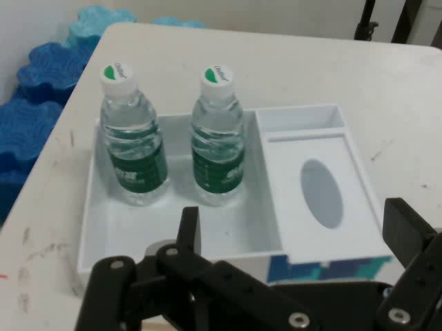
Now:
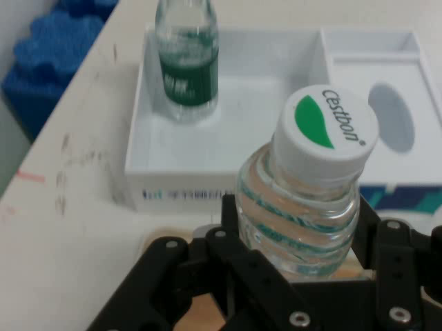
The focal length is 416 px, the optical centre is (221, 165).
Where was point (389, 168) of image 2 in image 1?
[321, 244]
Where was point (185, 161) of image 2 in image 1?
[141, 244]
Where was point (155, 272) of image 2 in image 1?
on the gripper
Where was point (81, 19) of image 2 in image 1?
[41, 106]
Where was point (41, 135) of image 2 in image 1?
[2, 231]
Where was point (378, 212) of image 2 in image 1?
[320, 280]
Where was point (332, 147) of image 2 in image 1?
hidden
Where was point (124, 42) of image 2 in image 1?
[81, 128]
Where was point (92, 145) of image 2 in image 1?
[52, 237]
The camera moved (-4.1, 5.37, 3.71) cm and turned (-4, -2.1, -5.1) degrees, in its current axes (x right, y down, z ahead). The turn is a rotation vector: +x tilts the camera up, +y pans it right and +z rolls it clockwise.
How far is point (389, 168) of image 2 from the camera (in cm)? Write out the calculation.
Same point in image 1: (321, 244)
Lens distortion: small
With the camera's turn undone = (321, 244) rotated by (4, 2.1, 5.1) degrees = (330, 224)
Parallax in x = 330 - 389 = -59 px
Pixels from centre = 330 - 221 = 109 px
Depth = (focal length * move right - pixels from centre * move ahead) / parallax = (416 * (-4.1) - 109 * 3.71) / (-59) = (-1705.6 - 404.39) / (-59) = -2109.99 / (-59) = 35.8 cm
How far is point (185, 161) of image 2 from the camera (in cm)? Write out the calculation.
Same point in image 1: (141, 244)
Lens distortion: small
With the camera's turn undone = (141, 244) rotated by (4, 2.1, 5.1) degrees = (152, 207)
Parallax in y = 207 - 161 = 46 px
Pixels from centre = 207 - 165 = 42 px
Depth = (focal length * move down - pixels from centre * move ahead) / parallax = (416 * 5.37 - 42 * 3.71) / 46 = (2233.92 - 155.82) / 46 = 2078.1 / 46 = 45.2 cm
